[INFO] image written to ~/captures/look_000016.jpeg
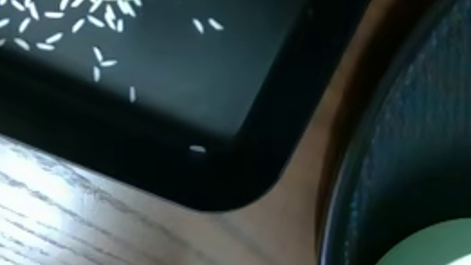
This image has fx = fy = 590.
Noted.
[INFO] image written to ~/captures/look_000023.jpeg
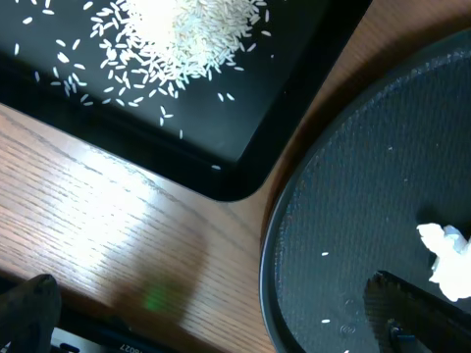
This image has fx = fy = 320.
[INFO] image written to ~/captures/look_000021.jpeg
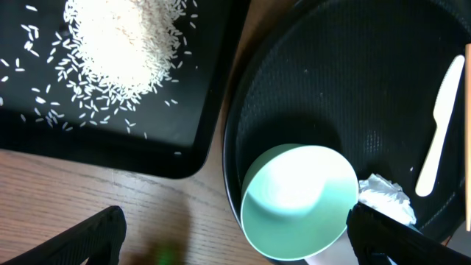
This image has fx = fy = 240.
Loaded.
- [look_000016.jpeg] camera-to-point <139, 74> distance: 0.228 m
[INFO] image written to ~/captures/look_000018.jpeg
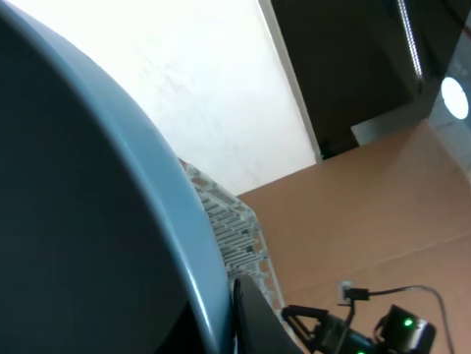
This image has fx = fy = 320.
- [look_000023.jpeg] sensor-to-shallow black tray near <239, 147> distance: 0.231 m
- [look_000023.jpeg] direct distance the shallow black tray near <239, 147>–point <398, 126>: 0.116 m
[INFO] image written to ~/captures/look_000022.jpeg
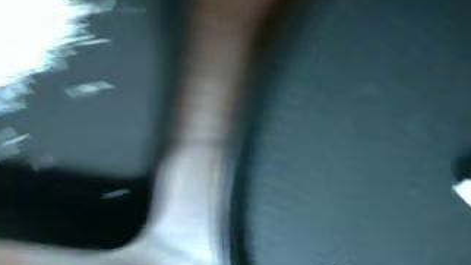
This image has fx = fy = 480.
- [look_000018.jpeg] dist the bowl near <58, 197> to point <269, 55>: 0.624 m
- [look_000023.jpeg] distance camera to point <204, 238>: 0.254 m
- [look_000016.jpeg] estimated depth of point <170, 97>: 0.233 m
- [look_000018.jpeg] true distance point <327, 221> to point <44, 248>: 1.111 m
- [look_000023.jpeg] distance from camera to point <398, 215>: 0.265 m
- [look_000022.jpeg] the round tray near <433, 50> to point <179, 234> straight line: 0.154 m
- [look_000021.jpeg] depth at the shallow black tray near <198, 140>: 0.235 m
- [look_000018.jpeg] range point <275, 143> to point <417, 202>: 0.519 m
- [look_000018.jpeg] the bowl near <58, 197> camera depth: 0.119 m
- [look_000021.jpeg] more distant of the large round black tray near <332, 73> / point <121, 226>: the large round black tray near <332, 73>
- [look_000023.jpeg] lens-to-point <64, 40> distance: 0.191 m
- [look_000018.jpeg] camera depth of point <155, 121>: 0.733 m
